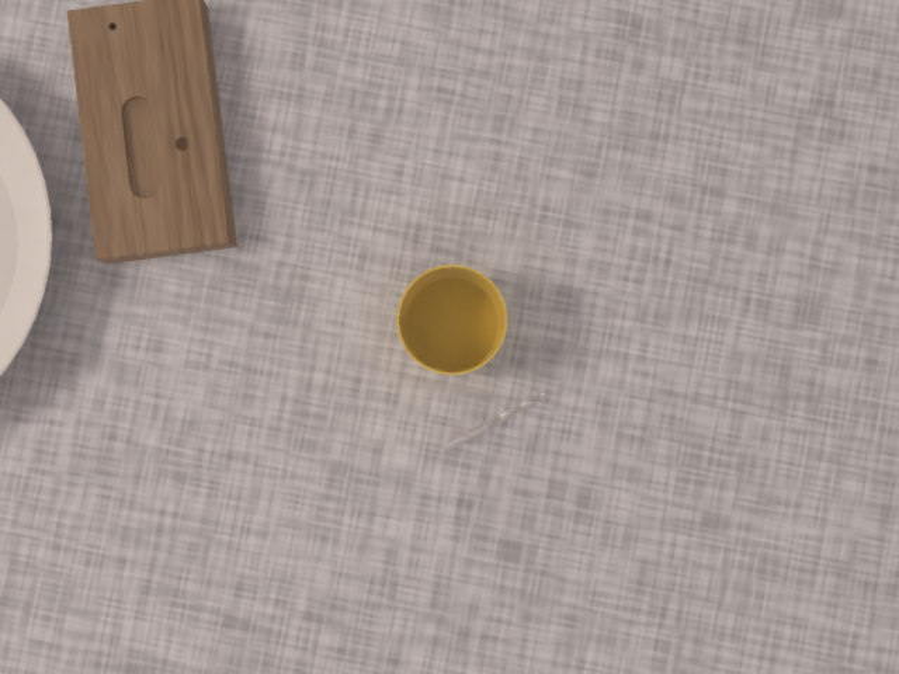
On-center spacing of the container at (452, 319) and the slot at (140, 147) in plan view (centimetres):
18.5 centimeters
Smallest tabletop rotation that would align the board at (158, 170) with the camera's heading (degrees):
6°
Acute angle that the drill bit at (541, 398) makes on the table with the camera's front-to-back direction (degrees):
63°
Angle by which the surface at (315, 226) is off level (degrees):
0°
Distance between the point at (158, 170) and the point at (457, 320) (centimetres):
17.5 centimeters
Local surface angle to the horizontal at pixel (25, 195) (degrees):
37°
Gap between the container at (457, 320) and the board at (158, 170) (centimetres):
9.5 centimeters
